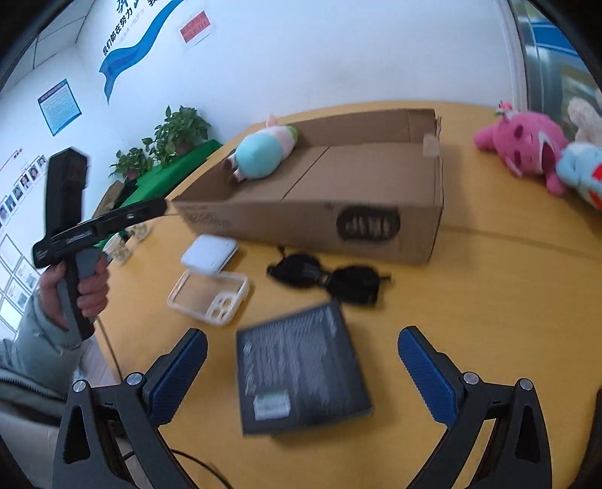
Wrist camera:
1. Given the point at (251, 149) and the dark box at (301, 369), return the one farther from the camera.
point at (251, 149)
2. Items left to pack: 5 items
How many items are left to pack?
5 items
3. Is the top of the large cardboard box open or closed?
The top of the large cardboard box is open.
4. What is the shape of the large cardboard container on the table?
The cardboard container is rectangular.
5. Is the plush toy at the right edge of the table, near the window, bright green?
No, the most prominent plush toy at the right is pink rather than bright green.
